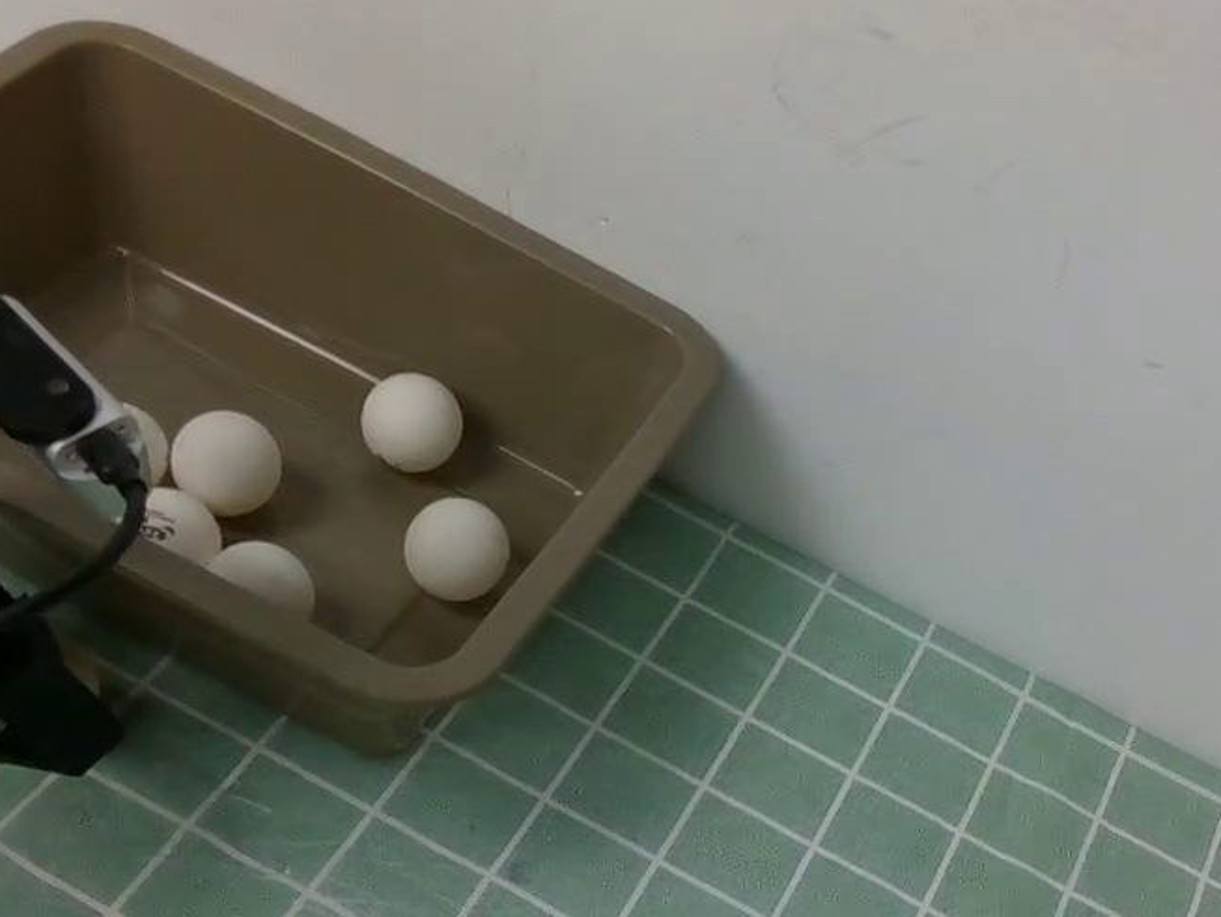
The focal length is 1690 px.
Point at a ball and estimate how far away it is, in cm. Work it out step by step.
Pixel: (226, 454)
Edge pixels: (187, 423), (265, 501)
Size in pixels = √((265 − 187)² + (501 − 423)²) = 110 px
Actual size ≈ 4.0 cm
Depth = focal length × actual size ÷ size in pixels = 1690 × 4.0 ÷ 110 = 61.5 cm
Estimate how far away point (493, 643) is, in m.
0.544
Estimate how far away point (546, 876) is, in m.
0.605
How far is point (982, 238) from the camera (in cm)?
59.3
